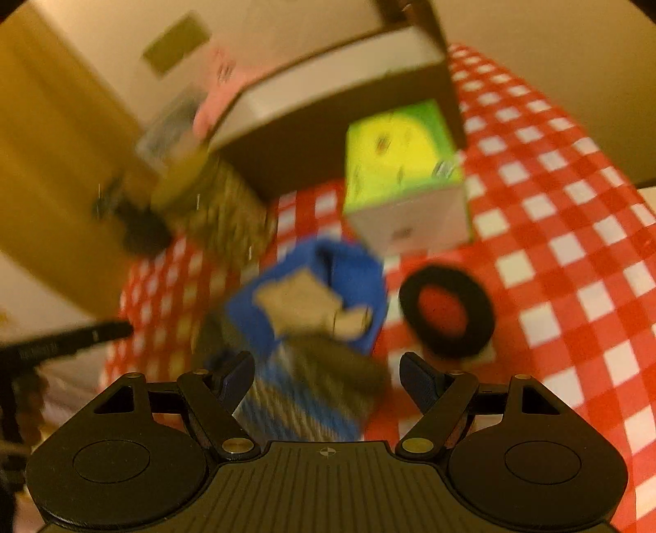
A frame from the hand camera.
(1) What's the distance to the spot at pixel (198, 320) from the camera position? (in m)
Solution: 0.373m.
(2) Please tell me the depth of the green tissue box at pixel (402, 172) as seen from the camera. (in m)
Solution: 0.219m.
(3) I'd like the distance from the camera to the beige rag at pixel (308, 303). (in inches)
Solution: 9.8in.
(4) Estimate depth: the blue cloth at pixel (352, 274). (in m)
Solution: 0.288m.
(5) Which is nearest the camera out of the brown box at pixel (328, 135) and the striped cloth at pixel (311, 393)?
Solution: The striped cloth.
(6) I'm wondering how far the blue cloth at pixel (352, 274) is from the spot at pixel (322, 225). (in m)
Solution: 0.094m.
